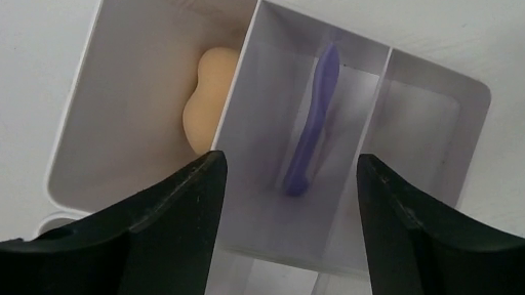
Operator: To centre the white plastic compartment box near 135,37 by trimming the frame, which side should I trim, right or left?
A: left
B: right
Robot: B
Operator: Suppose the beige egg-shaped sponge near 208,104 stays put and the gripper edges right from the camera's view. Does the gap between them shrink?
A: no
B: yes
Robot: A
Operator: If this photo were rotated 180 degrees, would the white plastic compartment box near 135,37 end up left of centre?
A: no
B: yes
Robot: A
